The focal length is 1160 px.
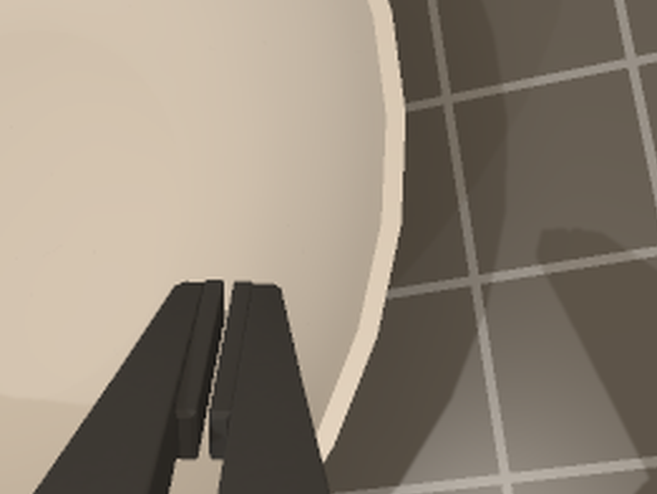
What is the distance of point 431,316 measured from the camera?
0.215 meters

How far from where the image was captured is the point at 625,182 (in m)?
0.207

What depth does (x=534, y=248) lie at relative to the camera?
210 millimetres

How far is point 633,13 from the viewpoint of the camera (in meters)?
0.210
